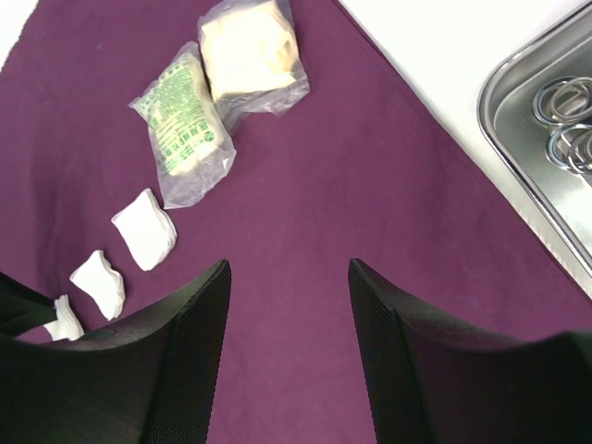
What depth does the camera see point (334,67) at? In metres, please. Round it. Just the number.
0.26
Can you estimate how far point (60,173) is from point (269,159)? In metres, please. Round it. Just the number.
0.29
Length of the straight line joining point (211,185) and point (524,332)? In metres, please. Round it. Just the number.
0.24
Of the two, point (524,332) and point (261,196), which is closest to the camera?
point (524,332)
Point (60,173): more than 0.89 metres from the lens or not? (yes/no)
No
